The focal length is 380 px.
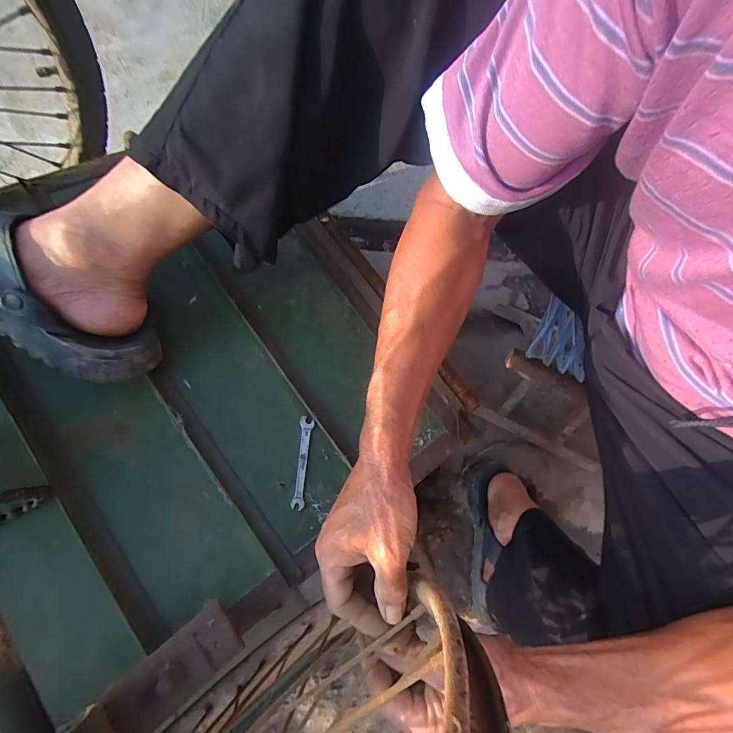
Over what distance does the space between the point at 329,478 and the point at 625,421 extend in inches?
12.62

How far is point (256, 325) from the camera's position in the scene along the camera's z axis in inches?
18.41

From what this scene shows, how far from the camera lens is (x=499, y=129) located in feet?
0.828

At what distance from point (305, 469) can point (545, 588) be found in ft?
1.080

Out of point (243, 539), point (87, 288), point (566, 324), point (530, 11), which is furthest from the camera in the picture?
point (566, 324)

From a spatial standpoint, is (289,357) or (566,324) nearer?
(289,357)

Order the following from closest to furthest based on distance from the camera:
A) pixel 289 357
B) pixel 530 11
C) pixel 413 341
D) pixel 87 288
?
pixel 530 11, pixel 413 341, pixel 87 288, pixel 289 357

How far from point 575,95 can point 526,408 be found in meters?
0.660

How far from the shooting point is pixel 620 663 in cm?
27.4

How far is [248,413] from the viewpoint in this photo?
0.441 meters

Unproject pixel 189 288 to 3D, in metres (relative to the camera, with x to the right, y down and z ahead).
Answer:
(-0.224, -0.099, 0.476)

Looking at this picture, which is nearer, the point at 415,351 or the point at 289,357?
the point at 415,351

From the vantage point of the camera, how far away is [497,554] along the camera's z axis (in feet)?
2.000

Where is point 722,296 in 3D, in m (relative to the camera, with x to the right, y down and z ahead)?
(0.225, -0.044, 0.238)

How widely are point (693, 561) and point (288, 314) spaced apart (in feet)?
1.590

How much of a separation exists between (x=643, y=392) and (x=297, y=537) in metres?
0.381

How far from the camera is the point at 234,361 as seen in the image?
0.463 meters

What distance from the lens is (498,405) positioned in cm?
78.6

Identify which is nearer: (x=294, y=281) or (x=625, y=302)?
(x=625, y=302)

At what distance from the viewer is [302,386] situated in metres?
0.456

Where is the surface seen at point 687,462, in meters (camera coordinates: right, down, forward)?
(0.289, 0.086, 0.338)

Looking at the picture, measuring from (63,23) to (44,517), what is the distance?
52.4cm

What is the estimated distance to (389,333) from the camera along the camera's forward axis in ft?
1.058
